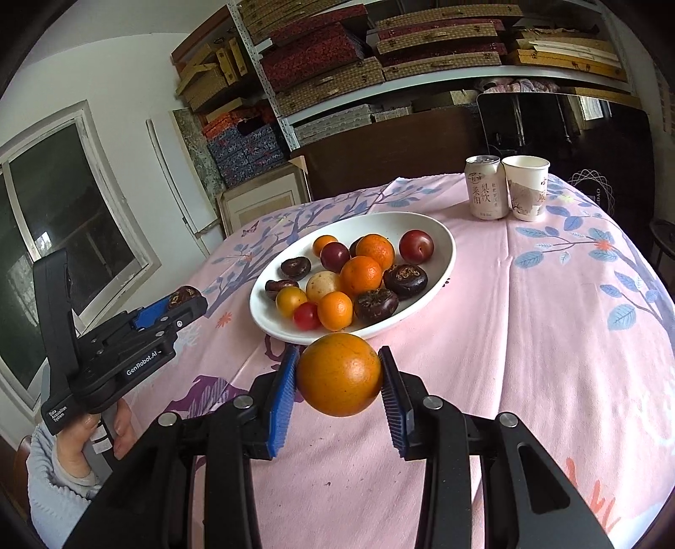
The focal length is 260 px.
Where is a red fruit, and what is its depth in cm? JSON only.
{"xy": [416, 246], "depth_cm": 28.1}
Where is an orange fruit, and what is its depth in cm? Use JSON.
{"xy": [338, 372], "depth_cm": 9.5}
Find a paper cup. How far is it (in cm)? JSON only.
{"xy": [526, 172], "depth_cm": 24.7}
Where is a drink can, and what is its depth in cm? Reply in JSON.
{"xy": [484, 172], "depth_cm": 29.3}
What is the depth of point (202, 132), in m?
1.315
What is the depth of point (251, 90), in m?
1.237
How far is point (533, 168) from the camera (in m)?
0.236
